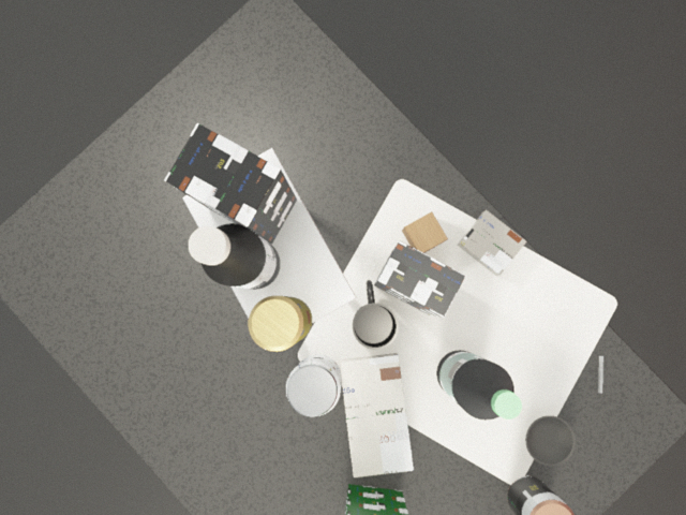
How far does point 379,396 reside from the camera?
91.8cm

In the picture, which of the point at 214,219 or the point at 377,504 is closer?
the point at 214,219

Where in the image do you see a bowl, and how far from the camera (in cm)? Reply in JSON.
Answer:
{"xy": [550, 440], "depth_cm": 94.1}

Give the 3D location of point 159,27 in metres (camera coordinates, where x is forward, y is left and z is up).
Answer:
(1.815, 0.563, 0.704)

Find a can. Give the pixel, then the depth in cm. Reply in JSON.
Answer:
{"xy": [279, 322], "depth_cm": 56.2}

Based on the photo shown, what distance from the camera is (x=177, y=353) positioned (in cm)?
96.8

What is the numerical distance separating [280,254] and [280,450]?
0.40 meters

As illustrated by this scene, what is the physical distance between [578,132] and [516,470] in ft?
3.83

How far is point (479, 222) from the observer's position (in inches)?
37.25

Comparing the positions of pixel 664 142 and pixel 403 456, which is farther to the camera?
pixel 664 142

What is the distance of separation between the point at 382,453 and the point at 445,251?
33.4 centimetres

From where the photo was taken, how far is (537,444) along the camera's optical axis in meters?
0.94

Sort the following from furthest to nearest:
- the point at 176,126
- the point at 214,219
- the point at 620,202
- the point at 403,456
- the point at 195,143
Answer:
the point at 620,202
the point at 176,126
the point at 403,456
the point at 214,219
the point at 195,143

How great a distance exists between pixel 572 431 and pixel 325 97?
2.200 feet

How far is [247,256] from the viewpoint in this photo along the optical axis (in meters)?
0.54

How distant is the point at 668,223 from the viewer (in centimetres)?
174.0

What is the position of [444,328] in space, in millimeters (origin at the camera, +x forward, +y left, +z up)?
(962, -164, -116)

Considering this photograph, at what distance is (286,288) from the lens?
699mm

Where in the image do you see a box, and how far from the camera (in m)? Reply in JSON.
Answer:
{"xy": [233, 182], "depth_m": 0.543}

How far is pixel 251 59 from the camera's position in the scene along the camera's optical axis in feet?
3.29
